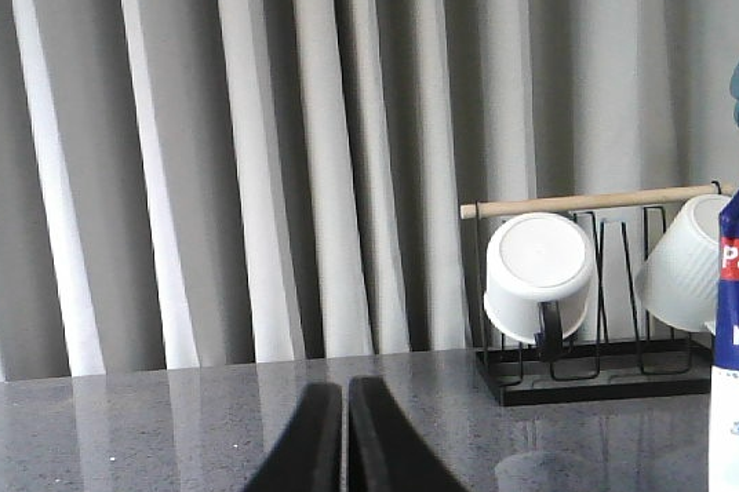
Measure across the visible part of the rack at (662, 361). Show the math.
Physical size ~ 18.5 cm
Edge pixels: (596, 196), (613, 397)
Size in the image = sqrt((613 - 596)**2 + (397 - 196)**2) = 202 px
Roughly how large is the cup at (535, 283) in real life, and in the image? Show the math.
Physical size ~ 11.7 cm
Edge pixels: (525, 342), (549, 214)
Size in the image = sqrt((549 - 525)**2 + (342 - 214)**2) = 130 px
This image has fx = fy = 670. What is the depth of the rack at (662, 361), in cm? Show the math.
Distance from the camera = focal length * physical size / size in the image = 670 * 18.5 / 202 = 61.4 cm
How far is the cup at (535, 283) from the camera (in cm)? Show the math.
Distance from the camera = focal length * physical size / size in the image = 670 * 11.7 / 130 = 60.3 cm
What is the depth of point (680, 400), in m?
0.592
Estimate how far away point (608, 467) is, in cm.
47.8
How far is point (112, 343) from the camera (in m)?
0.808
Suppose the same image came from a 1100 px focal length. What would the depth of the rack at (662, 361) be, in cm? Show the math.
Distance from the camera = focal length * physical size / size in the image = 1100 * 18.5 / 202 = 100.7 cm
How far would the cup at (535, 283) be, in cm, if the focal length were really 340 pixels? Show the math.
Distance from the camera = focal length * physical size / size in the image = 340 * 11.7 / 130 = 30.6 cm
